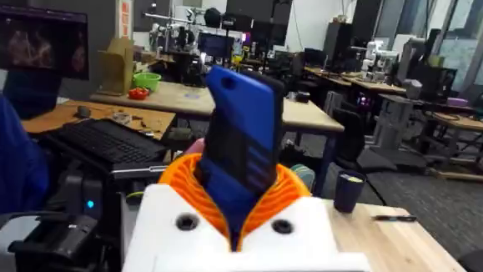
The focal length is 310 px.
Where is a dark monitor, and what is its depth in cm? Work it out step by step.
Pixel: (34, 37)
Endpoints: (30, 69), (37, 8)
Apparent size = sqrt((37 - 30)^2 + (69 - 8)^2) = 61 px
True size ≈ 33.9 cm
Distance from the camera = focal length * true size / apparent size = 310 * 33.9 / 61 = 172.3 cm
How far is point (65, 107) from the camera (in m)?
1.822
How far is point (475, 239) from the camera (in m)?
2.287
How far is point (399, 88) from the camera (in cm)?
388.2
